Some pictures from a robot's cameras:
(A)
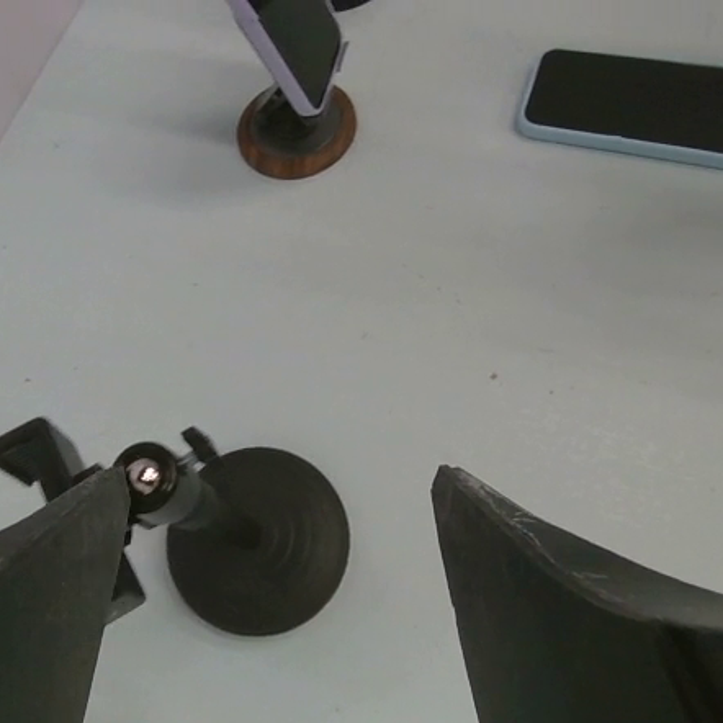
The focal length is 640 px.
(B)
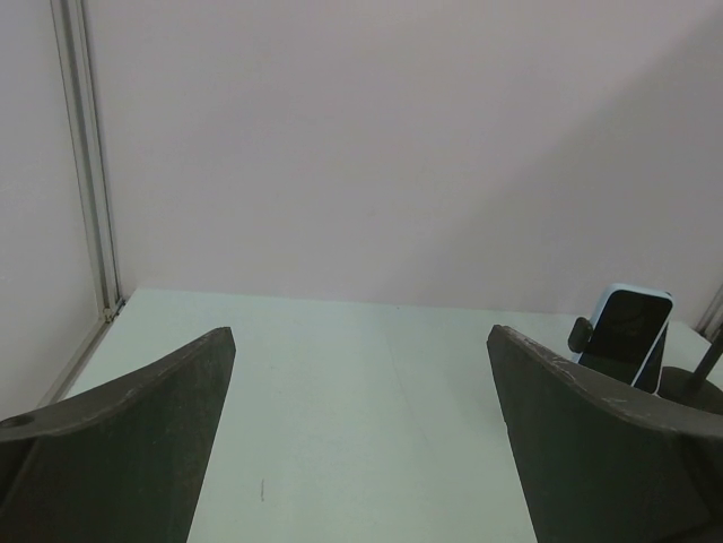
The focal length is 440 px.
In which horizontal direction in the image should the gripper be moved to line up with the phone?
right
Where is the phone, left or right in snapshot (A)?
right
